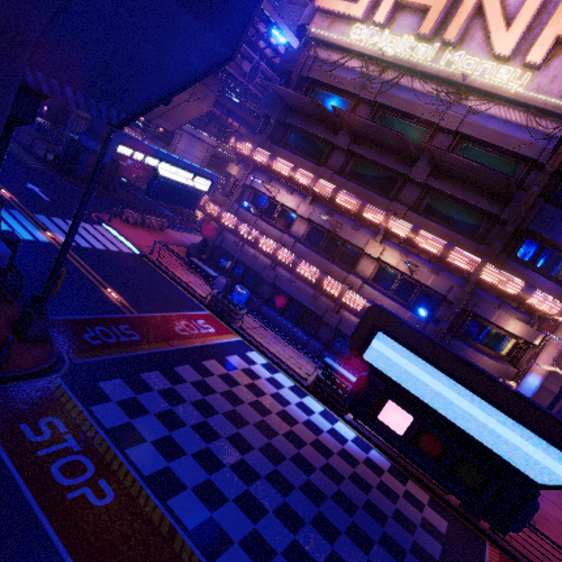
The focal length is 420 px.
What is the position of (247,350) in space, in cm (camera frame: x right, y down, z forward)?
(-181, 361, 2182)

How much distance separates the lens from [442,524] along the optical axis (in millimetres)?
16703

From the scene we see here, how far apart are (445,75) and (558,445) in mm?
21152

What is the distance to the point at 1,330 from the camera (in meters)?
12.8

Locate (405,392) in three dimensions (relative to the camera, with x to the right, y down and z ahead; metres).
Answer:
(1.81, 1.63, 6.36)

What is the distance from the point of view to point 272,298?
91.2ft

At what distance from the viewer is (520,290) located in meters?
20.6

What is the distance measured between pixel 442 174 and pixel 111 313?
58.8 ft

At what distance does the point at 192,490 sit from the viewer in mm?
11459

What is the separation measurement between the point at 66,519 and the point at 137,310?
1145cm

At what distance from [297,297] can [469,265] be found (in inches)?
385

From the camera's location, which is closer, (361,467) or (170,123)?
(361,467)

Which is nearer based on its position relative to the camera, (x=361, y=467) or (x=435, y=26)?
(x=361, y=467)

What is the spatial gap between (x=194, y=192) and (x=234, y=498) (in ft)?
34.4

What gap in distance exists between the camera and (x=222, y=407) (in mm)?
15909

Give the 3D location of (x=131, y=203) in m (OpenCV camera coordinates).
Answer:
(-14.36, -7.46, 38.72)

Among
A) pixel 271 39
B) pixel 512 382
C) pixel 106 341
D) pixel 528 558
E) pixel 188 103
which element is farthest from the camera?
pixel 188 103

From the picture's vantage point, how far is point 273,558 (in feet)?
35.9

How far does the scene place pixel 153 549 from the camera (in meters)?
9.32

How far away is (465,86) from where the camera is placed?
71.2 feet

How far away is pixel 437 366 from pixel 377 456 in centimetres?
1434

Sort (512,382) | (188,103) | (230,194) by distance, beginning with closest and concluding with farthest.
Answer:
(512,382)
(230,194)
(188,103)
